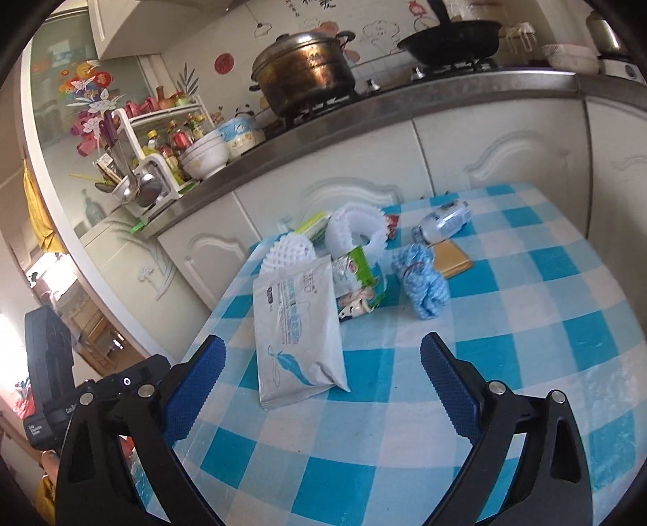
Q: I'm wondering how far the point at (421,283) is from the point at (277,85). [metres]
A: It comes to 0.593 metres.
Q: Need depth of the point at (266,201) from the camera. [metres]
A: Looks like 0.538 metres.
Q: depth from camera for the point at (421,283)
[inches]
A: Maybe 8.5 inches.
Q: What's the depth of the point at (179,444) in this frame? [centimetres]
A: The point at (179,444) sits about 20.0 centimetres away.
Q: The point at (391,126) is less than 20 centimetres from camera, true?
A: No
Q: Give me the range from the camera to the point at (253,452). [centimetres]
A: It's about 17.7 centimetres away.
